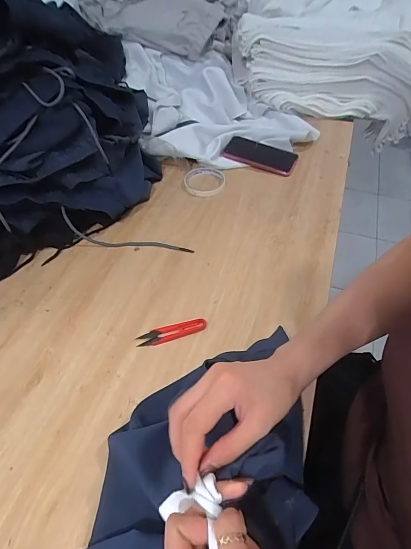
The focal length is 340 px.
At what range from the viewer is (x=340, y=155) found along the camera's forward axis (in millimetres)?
804

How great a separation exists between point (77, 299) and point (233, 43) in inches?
35.16

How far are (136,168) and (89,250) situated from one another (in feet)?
0.656

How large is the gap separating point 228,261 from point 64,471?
37.5 cm

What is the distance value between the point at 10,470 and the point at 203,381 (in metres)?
0.276

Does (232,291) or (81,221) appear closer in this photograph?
(232,291)

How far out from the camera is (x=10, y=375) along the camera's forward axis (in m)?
0.460

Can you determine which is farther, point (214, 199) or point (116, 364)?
point (214, 199)

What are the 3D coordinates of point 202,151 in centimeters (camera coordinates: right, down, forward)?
(-0.7, -28.6, 79.4)

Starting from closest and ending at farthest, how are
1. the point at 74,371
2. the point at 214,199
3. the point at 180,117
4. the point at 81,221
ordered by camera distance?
the point at 74,371 → the point at 81,221 → the point at 214,199 → the point at 180,117

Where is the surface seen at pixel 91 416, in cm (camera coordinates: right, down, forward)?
(-14.1, 17.6, 42.3)

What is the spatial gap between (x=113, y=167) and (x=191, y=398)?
19.31 inches

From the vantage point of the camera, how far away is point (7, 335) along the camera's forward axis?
501 millimetres

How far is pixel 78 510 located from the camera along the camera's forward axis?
1.190 ft

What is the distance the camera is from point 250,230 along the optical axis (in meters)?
0.640

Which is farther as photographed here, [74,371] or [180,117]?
[180,117]

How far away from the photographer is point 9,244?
589mm

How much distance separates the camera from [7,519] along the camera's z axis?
35.7 centimetres

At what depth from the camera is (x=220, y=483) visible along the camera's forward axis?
0.254 meters

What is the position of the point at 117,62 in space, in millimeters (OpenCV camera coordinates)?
(-208, -498, 800)

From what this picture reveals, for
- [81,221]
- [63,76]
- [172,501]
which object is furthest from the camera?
[81,221]

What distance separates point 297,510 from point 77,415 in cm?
27.4

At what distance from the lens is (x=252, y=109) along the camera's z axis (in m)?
0.894
